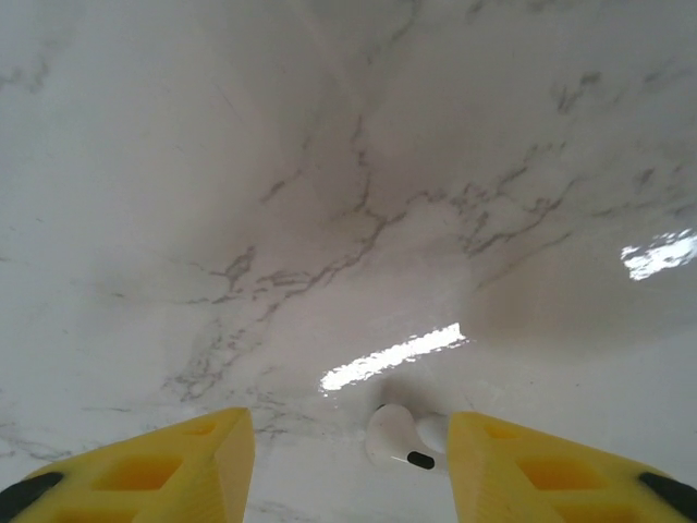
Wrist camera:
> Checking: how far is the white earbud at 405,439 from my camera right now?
11.6 cm
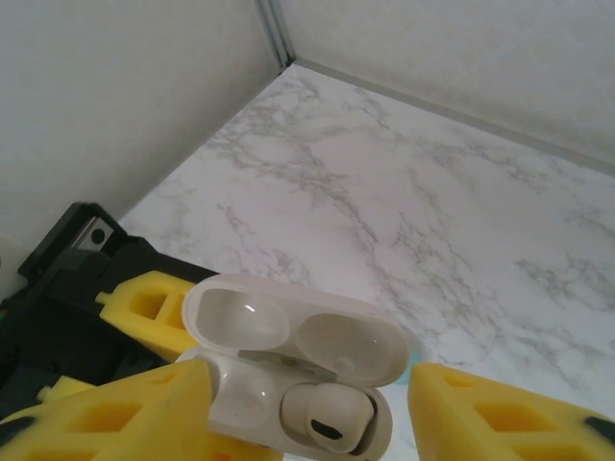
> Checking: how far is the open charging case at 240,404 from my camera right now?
9.5 cm
